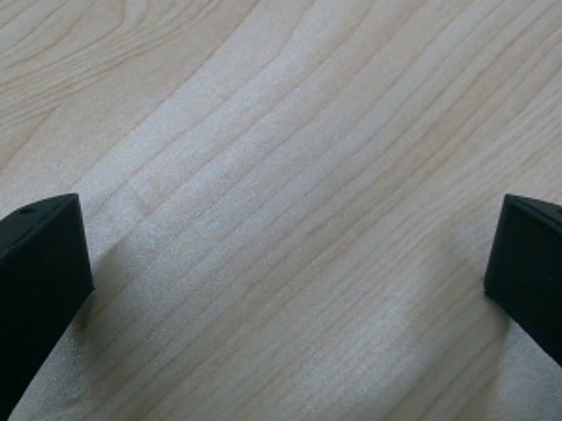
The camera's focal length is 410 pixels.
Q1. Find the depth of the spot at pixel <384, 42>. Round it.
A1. 13 cm

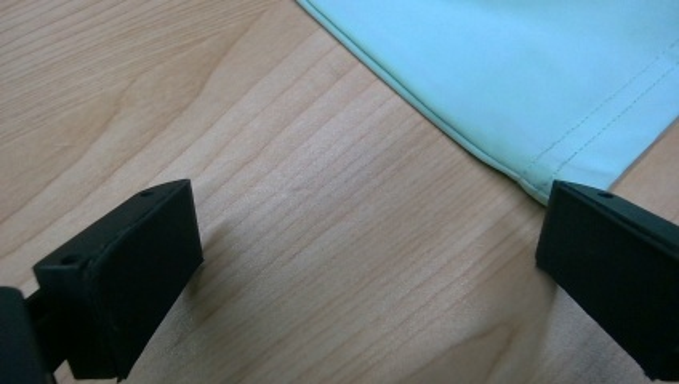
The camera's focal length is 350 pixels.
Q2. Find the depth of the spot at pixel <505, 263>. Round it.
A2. 9 cm

